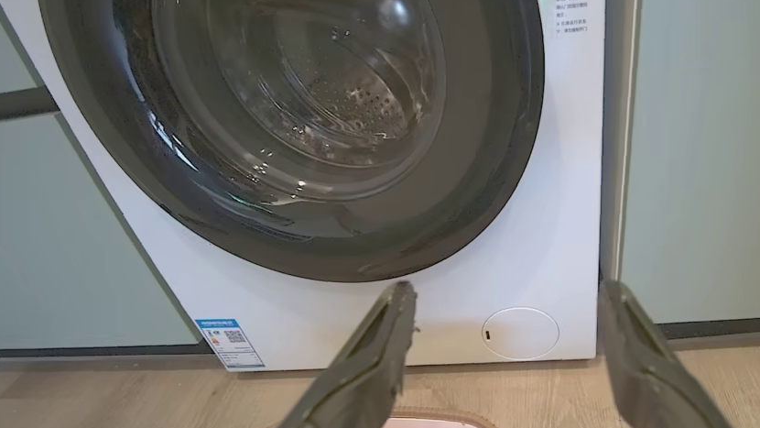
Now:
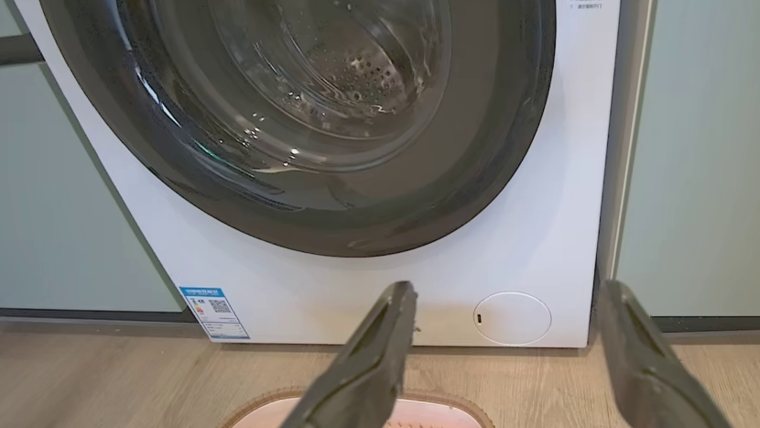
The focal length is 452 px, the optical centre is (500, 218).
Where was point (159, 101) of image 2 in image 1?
[172, 144]
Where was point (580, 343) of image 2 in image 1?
[590, 354]
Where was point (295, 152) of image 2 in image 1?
[302, 184]
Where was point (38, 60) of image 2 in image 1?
[54, 111]
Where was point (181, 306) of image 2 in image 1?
[197, 338]
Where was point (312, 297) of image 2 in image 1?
[324, 322]
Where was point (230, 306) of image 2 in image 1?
[244, 336]
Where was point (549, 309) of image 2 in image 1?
[557, 322]
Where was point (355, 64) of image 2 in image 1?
[355, 94]
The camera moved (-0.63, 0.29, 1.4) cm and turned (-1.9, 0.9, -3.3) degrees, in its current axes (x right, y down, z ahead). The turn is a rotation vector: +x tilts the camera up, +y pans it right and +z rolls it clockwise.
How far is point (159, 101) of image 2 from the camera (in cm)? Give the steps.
In image 1: (172, 144)
Lens distortion: small
With the camera's turn undone = (172, 144) rotated by (1.9, -0.9, 3.3) degrees = (164, 108)
Shift in y = 108 - 101 = 7 px, too small to triangulate
Depth ≈ 47.1 cm
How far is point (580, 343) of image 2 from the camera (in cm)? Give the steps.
In image 1: (590, 354)
Lens distortion: small
With the camera's turn undone = (590, 354) rotated by (1.9, -0.9, 3.3) degrees = (574, 342)
Shift in x = 574 - 580 = -6 px, too small to triangulate
Depth ≈ 66.8 cm
